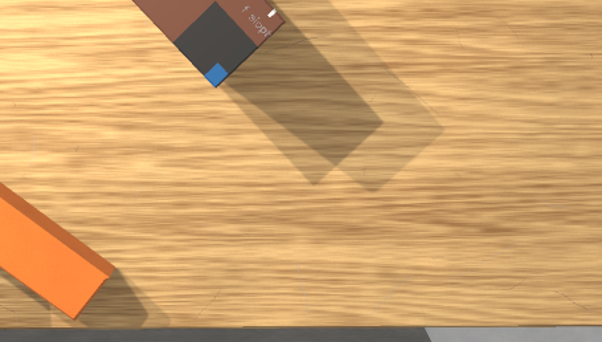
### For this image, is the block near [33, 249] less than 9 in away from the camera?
no

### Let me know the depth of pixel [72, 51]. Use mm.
It's 371 mm away.

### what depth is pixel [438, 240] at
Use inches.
It's 15.7 in away.

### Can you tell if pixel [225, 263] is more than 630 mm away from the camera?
no

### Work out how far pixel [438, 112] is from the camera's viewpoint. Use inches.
Depth: 15.2 in.

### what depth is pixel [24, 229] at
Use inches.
Close to 14.5 in.

